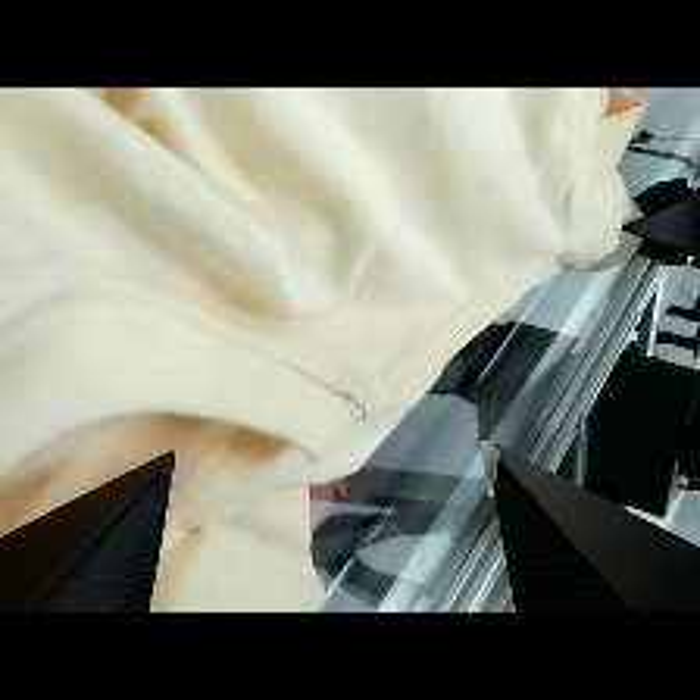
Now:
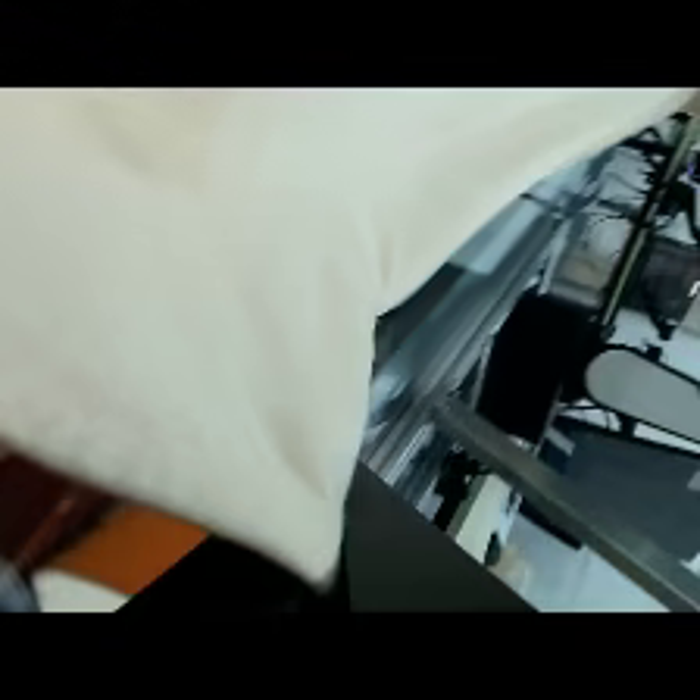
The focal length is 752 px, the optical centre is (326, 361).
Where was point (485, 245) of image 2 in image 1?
[548, 338]
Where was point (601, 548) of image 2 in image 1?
out of view
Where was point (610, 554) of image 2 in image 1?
out of view
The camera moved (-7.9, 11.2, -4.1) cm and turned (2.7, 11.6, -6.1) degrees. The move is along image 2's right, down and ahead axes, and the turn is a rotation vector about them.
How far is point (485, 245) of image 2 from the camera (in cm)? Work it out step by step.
Same point in image 1: (548, 338)
Lens distortion: small
Without the rotation = (548, 338) rotated by (-2.7, -11.6, 6.1) degrees = (389, 389)
Disparity in y = 389 - 245 = 144 px
Pixels from centre = 389 - 361 = 28 px
Depth = (focal length * move down - pixels from centre * move ahead) / disparity = (752 * 11.2 - 28 * (-4.1)) / 144 = (8422.4 - (-114.8)) / 144 = 8537.2 / 144 = 59.3 cm
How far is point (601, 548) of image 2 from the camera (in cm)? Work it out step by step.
Same point in image 1: out of view, so can't triangulate
Estimated depth: about 50.7 cm
